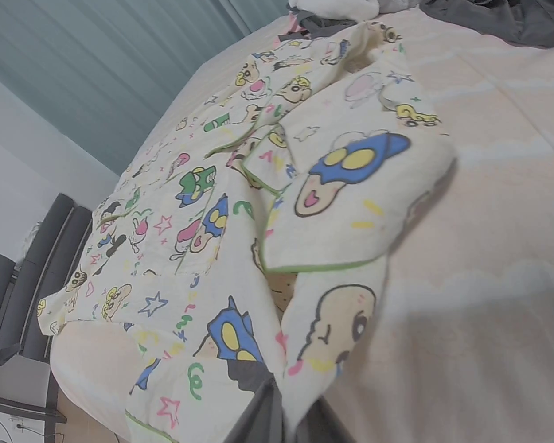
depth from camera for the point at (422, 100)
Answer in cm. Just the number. 14.5
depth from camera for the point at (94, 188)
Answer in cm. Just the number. 169.1
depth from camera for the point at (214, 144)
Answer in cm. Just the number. 26.2
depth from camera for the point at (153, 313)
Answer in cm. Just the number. 15.4
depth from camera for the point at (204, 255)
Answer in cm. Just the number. 15.6
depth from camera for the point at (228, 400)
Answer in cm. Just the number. 9.1
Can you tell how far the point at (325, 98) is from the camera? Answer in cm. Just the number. 19.8
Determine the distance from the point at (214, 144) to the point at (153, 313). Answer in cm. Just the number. 19.4
